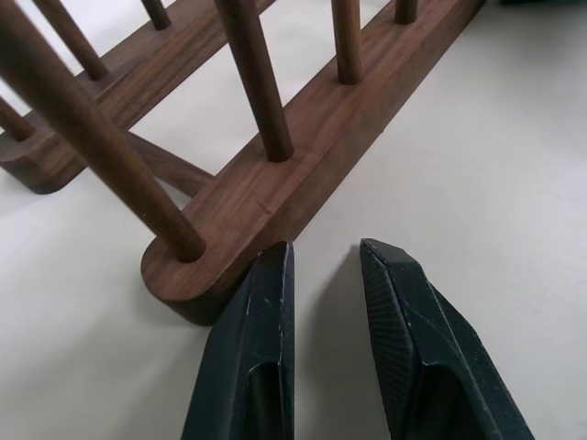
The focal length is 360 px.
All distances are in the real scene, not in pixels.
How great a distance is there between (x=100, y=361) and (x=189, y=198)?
2.23 inches

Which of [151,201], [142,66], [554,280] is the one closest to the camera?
[151,201]

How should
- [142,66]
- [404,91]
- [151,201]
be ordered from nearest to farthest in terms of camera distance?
[151,201], [404,91], [142,66]

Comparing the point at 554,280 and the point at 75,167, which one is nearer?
the point at 554,280

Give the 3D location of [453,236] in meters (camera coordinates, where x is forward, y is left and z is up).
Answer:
(0.104, -0.046, -0.004)

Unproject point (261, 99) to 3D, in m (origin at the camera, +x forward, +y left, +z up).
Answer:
(0.086, 0.008, 0.029)

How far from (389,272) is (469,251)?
1.53 inches

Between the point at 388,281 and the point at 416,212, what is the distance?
1.73 inches

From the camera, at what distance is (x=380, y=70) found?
119 mm

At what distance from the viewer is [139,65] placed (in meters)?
0.163

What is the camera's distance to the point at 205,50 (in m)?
0.185

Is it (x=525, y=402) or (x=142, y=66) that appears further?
(x=142, y=66)

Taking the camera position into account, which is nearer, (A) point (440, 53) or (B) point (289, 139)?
(B) point (289, 139)

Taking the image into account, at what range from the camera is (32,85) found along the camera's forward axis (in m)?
0.053

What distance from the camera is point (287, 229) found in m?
0.104

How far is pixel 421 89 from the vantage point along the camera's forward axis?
0.139 m

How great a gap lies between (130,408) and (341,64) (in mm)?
115

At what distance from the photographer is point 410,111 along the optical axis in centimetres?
13.4

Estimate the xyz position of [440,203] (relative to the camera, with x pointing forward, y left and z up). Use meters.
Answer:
(0.111, -0.045, 0.005)

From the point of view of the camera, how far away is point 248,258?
0.301 ft

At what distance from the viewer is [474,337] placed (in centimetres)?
6.4

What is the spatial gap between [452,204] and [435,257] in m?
0.019
